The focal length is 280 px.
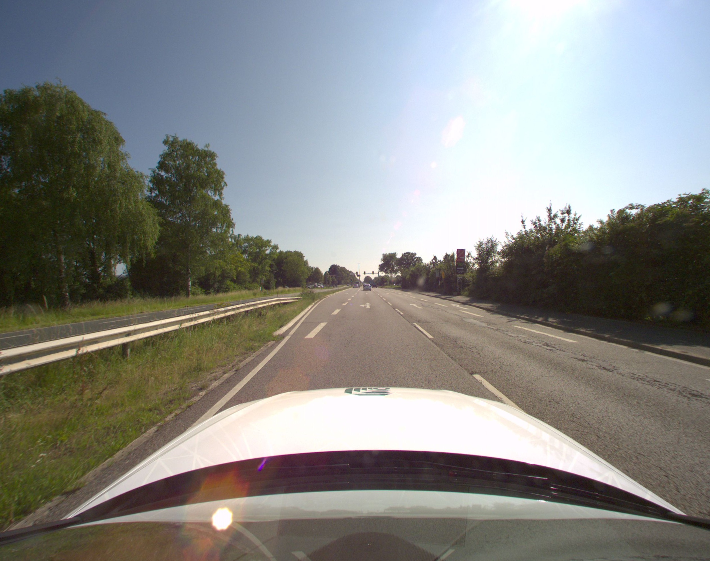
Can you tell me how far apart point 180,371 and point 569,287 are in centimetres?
1572

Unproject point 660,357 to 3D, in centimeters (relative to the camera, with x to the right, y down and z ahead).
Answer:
(670, 167, 583)

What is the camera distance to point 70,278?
62.3ft

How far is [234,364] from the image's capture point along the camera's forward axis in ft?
19.7

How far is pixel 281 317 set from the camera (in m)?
11.8

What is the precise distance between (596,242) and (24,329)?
28.0 metres

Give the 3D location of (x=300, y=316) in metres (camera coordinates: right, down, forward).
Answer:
(-2.61, 1.72, 13.54)

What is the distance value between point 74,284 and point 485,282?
31.2 metres

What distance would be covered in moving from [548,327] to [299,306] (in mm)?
12731

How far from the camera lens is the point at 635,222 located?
31.1ft

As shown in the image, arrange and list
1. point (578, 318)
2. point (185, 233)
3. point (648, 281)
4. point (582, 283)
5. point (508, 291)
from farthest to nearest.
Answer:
1. point (185, 233)
2. point (508, 291)
3. point (582, 283)
4. point (578, 318)
5. point (648, 281)

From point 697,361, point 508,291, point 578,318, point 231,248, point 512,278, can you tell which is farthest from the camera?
point 231,248

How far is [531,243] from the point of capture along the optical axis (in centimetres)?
1691

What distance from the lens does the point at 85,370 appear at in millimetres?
4085

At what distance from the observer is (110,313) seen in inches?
812

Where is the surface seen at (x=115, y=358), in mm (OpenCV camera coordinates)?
(-4174, 1348, 4959)

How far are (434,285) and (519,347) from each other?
41164 millimetres

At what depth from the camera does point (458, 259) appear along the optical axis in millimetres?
32964

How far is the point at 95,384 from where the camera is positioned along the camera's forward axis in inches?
176

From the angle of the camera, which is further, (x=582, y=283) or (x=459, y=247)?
(x=459, y=247)

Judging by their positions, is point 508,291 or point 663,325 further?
point 508,291

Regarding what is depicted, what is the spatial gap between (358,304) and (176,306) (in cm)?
1938

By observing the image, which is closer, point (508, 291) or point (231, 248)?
point (508, 291)
